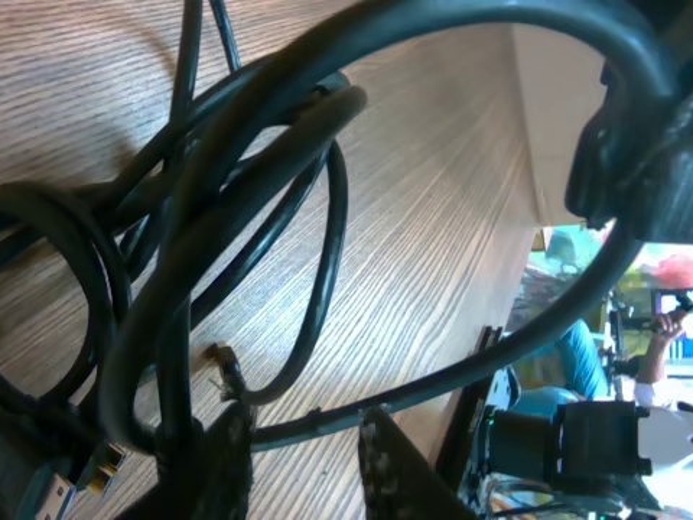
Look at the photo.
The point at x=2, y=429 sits 4 inches from the camera.
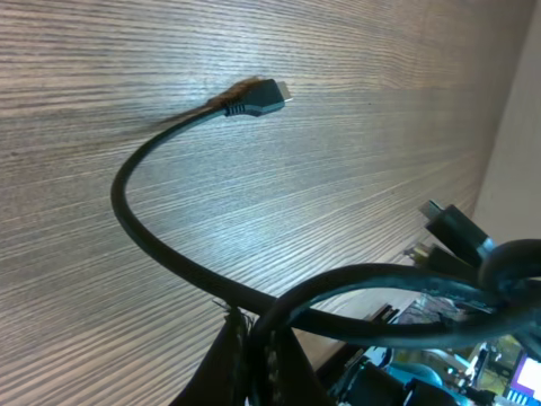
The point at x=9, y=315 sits 7 inches from the camera.
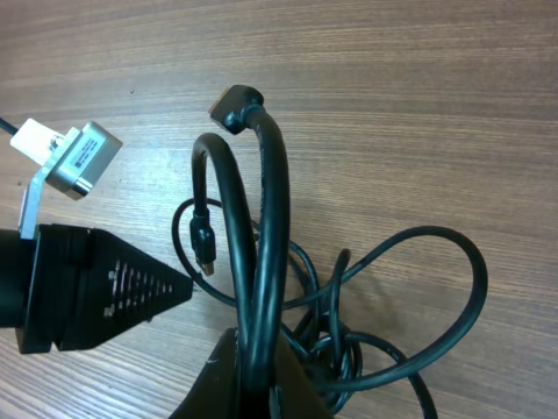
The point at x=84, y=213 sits 17 inches from the camera.
